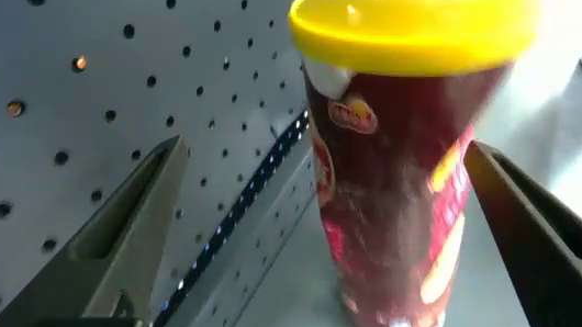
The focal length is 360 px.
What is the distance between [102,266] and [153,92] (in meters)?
0.109

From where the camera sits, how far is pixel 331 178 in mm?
142

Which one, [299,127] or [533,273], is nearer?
[533,273]

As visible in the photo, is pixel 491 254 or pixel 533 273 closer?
pixel 533 273

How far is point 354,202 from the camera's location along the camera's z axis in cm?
14.2

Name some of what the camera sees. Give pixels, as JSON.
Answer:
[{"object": "shelf can", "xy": [401, 182]}]

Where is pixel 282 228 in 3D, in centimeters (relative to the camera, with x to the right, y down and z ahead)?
(-0.6, 5.1, 28.3)

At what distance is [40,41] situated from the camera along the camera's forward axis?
0.407 feet

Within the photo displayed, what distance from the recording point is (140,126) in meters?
0.167

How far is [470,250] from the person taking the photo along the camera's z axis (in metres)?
0.259

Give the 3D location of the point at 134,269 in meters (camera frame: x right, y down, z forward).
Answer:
(-0.038, 0.026, 0.089)

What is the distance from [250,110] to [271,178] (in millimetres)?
61

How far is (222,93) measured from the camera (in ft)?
0.687

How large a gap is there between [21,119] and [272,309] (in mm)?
195

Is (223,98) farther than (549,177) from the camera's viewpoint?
No

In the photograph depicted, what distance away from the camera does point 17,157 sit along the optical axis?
0.127 m

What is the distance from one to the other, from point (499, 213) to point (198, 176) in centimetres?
15.3

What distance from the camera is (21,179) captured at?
0.427 ft
